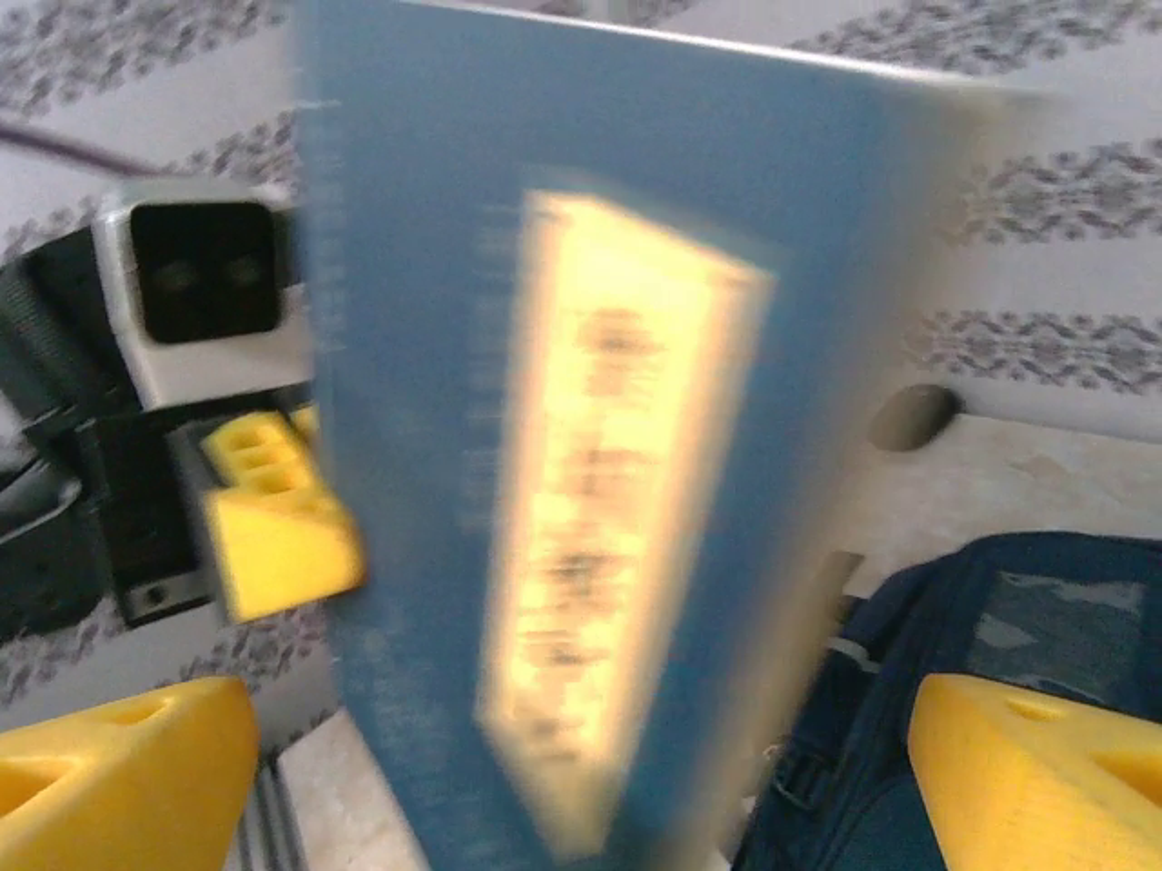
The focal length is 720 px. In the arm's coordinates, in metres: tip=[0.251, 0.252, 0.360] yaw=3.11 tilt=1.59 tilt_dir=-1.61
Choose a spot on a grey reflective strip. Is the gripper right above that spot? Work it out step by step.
Grey reflective strip: at (841, 645)
Spot straight below the gripper: (589, 719)
Gap right in the picture ≈ 0.063 m
Gap up in the picture ≈ 0.300 m
Picture right, in the arm's axes = (cos(yaw), sin(yaw)) = (cos(3.11), sin(3.11)) = (-1.000, 0.032)
Picture up, in the arm's axes = (-sin(yaw), cos(yaw)) = (-0.032, -1.000)
Move = gap right · picture right + gap up · picture up = 0.063 · (-1.000, 0.032) + 0.300 · (-0.032, -1.000) = (-0.073, -0.298) m
Target = tip + move = (0.251, 0.252) + (-0.073, -0.298) = (0.178, -0.046) m
Distance to move = √((-0.073)² + (-0.298)²) = 0.307 m
Lined up (within 0.02 m)? 0.307 ≥ 0.02, so no
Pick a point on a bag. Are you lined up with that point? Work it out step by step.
Bag: at (1046, 612)
Spot straight below the gripper: (589, 719)
Gap right in the picture ≈ 0.179 m
Gap up in the picture ≈ 0.269 m
Picture right, in the arm's axes = (cos(yaw), sin(yaw)) = (cos(3.11), sin(3.11)) = (-1.000, 0.032)
Picture up, in the arm's axes = (-sin(yaw), cos(yaw)) = (-0.032, -1.000)
Move = gap right · picture right + gap up · picture up = 0.179 · (-1.000, 0.032) + 0.269 · (-0.032, -1.000) = (-0.188, -0.263) m
Target = tip + move = (0.251, 0.252) + (-0.188, -0.263) = (0.063, -0.011) m
Distance to move = √((-0.188)² + (-0.263)²) = 0.323 m
Lined up (within 0.02 m)? 0.323 ≥ 0.02, so no
